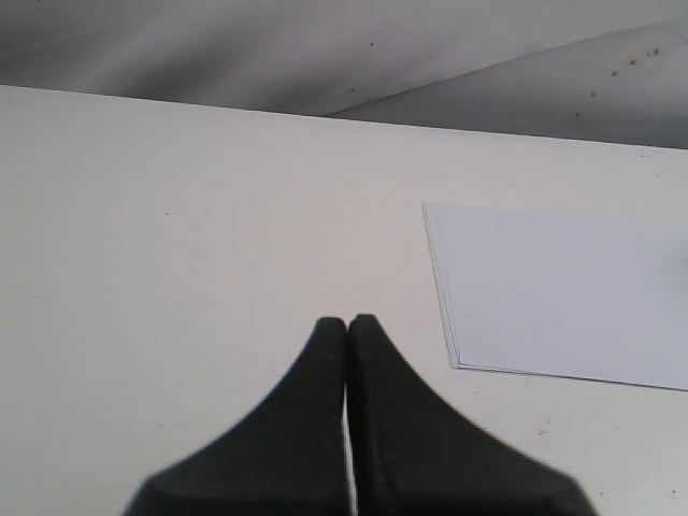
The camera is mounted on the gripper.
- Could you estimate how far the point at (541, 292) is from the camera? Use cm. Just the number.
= 43.2
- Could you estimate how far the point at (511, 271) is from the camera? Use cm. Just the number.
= 45.1
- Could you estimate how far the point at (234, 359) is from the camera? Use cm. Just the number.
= 34.8
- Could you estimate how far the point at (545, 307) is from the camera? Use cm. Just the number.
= 41.8
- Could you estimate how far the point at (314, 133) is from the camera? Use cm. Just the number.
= 64.4
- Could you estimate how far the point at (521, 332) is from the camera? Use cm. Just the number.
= 39.3
